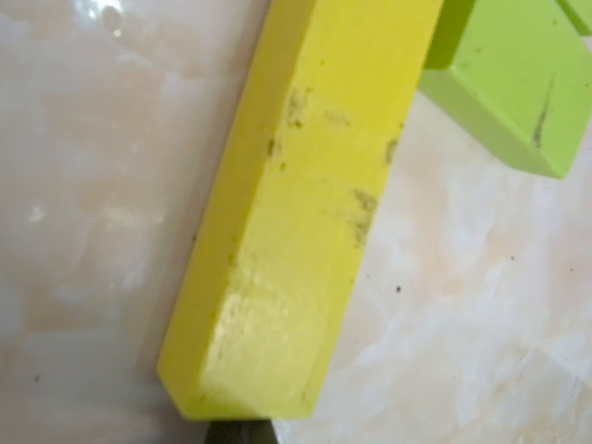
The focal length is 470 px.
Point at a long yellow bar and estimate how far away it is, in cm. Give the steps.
Pixel: (335, 71)
Edges: (233, 122), (387, 170)
Apparent size = √((387 − 233)² + (170 − 122)²) = 161 px
True size ≈ 2.7 cm
Depth = focal length × true size / apparent size = 470 × 2.7 / 161 = 7.9 cm
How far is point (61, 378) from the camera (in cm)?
7.7
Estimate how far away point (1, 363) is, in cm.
7.2
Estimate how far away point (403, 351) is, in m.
0.125
